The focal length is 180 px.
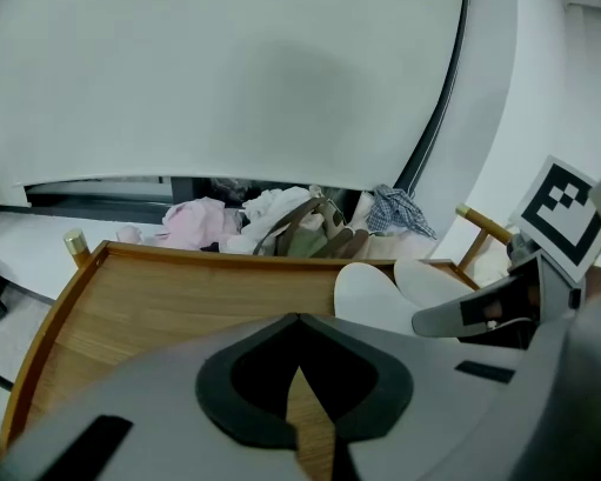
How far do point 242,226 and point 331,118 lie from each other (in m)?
0.476

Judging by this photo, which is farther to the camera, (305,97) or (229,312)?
(305,97)

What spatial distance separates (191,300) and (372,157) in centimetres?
70.2

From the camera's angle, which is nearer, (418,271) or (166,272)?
(166,272)

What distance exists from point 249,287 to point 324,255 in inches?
11.35

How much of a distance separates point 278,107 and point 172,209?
1.457 ft

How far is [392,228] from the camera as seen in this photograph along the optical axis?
0.605 meters

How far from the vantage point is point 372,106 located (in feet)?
1.541

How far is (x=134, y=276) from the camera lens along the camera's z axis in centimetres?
14.8

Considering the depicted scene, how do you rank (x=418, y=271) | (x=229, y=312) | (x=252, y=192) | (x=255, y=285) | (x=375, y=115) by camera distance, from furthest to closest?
(x=252, y=192) → (x=375, y=115) → (x=418, y=271) → (x=255, y=285) → (x=229, y=312)

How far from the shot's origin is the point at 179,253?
0.182 metres

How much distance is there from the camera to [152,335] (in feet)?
0.381

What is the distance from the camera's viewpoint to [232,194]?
0.753m

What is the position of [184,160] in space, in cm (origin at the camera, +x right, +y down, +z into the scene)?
(-34.2, -23.2, 43.2)

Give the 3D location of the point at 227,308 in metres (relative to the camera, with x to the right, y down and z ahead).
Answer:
(-0.072, 0.068, 0.163)

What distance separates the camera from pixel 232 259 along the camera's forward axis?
200 mm

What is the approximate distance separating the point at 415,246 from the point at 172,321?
0.647 m

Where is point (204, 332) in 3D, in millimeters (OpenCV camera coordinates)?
(-85, 83, 137)

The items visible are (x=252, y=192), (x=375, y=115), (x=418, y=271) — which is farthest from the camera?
(x=252, y=192)

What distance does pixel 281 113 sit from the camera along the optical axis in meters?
0.430

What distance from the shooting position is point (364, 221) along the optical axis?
69.6 cm

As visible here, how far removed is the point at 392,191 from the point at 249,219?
0.515 meters
